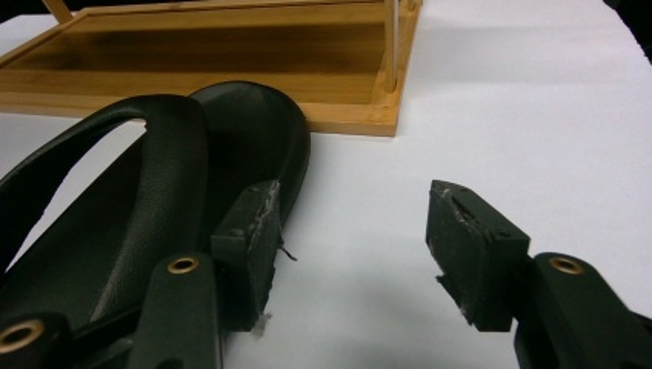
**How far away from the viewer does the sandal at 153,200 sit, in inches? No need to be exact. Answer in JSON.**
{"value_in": 5}

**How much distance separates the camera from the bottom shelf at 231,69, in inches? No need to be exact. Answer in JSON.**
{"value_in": 11}

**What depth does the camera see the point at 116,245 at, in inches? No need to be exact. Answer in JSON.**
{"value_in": 6}

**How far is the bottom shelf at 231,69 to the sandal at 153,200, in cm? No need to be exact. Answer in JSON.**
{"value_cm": 20}

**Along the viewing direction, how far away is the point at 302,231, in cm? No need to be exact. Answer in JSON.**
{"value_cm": 17}

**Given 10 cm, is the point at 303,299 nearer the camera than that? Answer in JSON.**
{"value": false}

